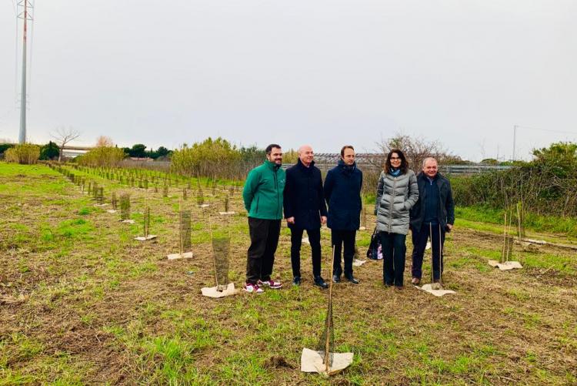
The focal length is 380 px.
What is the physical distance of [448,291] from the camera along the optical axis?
4242 millimetres

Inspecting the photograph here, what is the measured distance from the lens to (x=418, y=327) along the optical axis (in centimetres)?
330

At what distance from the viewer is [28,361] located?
2.60 m

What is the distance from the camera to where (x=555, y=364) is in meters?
2.76

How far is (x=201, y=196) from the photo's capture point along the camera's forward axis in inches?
446

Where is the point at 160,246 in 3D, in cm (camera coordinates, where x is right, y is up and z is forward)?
(-206, -87, 611)

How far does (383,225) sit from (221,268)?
1834 mm

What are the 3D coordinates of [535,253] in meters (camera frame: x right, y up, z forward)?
(4.21, -1.03, 6.49)

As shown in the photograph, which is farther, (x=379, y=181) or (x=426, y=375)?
(x=379, y=181)

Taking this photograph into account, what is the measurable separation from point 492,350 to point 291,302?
1.78 m

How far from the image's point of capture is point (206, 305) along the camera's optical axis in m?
3.69

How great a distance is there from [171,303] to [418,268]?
9.31 feet

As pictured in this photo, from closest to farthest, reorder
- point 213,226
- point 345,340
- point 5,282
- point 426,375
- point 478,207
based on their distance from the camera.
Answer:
point 426,375 < point 345,340 < point 5,282 < point 213,226 < point 478,207

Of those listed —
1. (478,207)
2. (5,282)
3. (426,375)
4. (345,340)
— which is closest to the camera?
(426,375)

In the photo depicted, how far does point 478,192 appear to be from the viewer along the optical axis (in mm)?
11906

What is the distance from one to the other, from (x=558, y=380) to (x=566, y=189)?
9.09m

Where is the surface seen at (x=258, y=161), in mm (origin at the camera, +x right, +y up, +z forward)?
(-1789, 1905, 22938)

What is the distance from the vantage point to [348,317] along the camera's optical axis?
11.4 feet

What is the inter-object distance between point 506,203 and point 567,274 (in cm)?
644

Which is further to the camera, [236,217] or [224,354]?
[236,217]

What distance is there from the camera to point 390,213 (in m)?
4.19

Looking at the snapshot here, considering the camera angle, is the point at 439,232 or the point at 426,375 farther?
the point at 439,232

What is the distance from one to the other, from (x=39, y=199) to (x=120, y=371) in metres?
10.8
